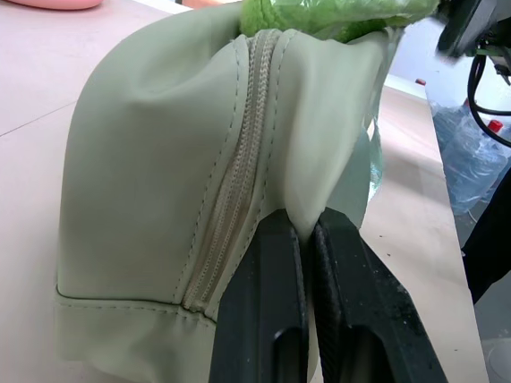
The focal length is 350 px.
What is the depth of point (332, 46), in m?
0.100
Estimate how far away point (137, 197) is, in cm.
9.8
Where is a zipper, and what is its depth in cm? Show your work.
Location: (233, 204)
Edge pixels: (202, 310), (272, 29)
Size in pixels = √((272 - 202)² + (310 - 29)²) = 290 px
Physical size ≈ 8.3 cm
Depth = focal length · physical size / size in pixels = 350 · 8.3 / 290 = 10.0 cm
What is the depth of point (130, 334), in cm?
11.2
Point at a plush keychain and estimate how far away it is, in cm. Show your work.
Location: (340, 12)
Edge pixels: (242, 13), (430, 13)
Size in pixels = 430 - 242 = 188 px
Physical size ≈ 6.4 cm
Depth = focal length · physical size / size in pixels = 350 · 6.4 / 188 = 11.9 cm
